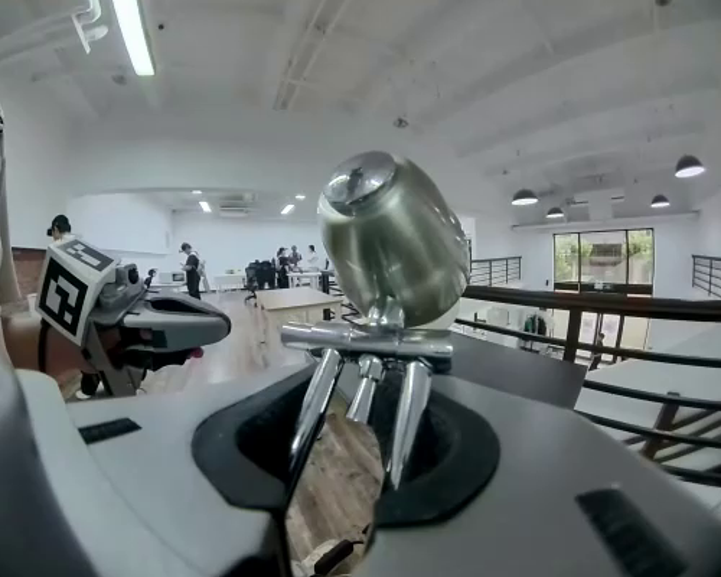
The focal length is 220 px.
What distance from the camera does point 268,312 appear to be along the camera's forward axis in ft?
6.550

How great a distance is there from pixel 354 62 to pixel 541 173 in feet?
18.785

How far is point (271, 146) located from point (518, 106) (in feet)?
13.708

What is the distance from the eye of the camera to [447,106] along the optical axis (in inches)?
110.53

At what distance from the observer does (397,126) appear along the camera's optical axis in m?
2.330

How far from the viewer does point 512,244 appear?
6892mm

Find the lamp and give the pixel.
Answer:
[391,238]

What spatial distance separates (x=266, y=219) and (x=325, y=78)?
5431 mm

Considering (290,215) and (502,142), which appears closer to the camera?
(502,142)

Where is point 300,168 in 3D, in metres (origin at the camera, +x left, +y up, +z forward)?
(0.902, 1.810, 2.898)

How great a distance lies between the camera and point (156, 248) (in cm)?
511.4

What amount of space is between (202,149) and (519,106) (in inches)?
200.52

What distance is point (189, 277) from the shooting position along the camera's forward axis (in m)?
4.090

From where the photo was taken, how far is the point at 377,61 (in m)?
1.862

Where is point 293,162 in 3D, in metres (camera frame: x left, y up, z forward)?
(0.999, 1.872, 2.818)

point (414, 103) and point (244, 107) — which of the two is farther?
point (414, 103)

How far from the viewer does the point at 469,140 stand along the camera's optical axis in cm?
378.5

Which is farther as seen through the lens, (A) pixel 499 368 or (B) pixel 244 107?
(B) pixel 244 107
